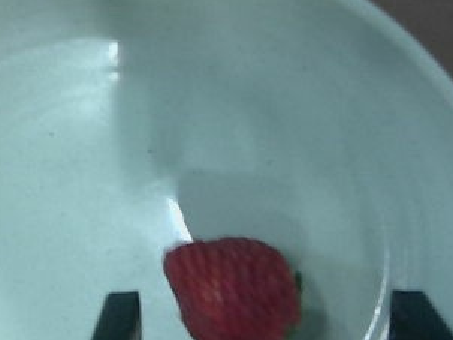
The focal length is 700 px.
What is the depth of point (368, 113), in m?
0.186
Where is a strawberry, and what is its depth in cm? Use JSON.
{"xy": [236, 289], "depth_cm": 19.4}
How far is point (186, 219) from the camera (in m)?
0.208
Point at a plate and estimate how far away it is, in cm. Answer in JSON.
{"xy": [44, 101], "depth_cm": 19.6}
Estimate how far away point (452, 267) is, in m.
0.195
